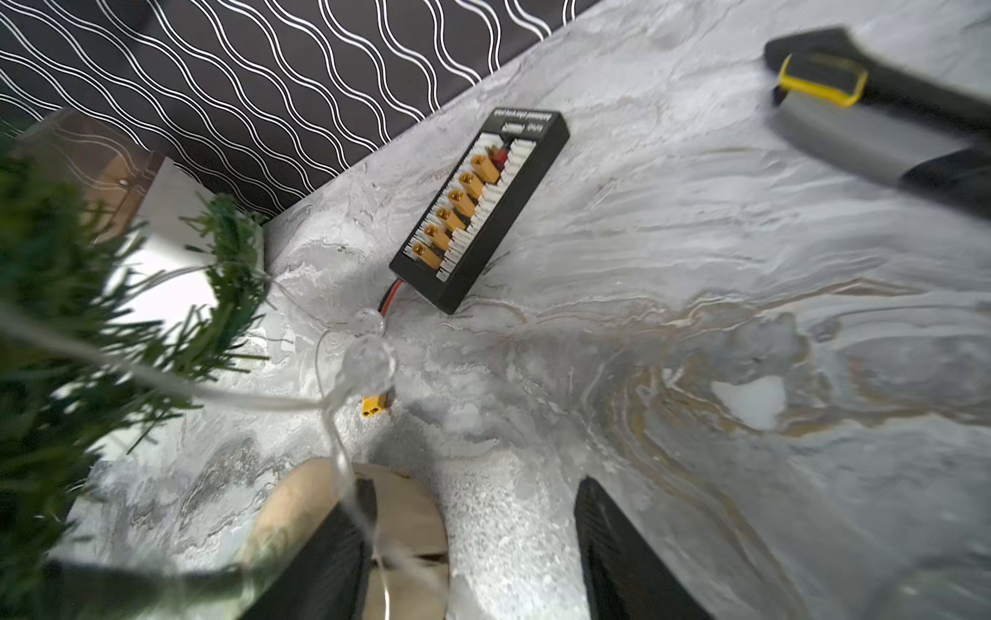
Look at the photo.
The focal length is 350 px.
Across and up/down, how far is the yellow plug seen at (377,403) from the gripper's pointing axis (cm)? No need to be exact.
Left by 7 cm; down by 6 cm
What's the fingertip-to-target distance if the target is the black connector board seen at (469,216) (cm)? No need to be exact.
About 18 cm
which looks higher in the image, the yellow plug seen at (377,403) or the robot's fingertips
The yellow plug seen at (377,403)
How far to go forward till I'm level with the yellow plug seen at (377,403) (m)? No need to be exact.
About 0.11 m
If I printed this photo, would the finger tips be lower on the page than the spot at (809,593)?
No
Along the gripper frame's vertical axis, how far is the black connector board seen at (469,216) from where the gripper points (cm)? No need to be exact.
Up by 3 cm
